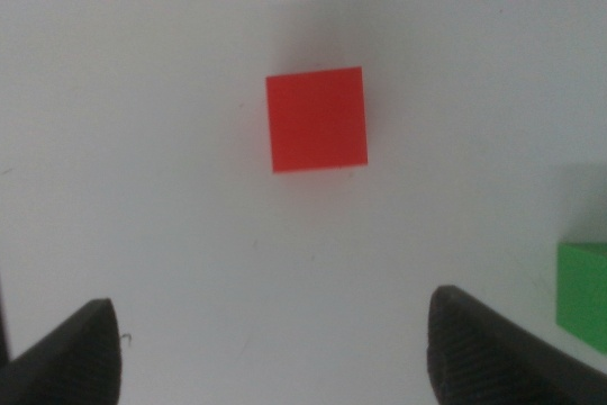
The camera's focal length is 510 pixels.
If image x increased to the left instead, would the x of the red cube at x=317, y=111 minus the x of the green cube at x=589, y=260 be negative or positive?
=> Positive.
If a cloth is pulled across the picture starting from the right edge, which gets covered first: the green cube at x=589, y=260 or the red cube at x=317, y=111?
=> The green cube.
If you slide a card upward over the picture from the bottom, which of the green cube at x=589, y=260 or the red cube at x=317, y=111 disappears later?
=> The red cube.
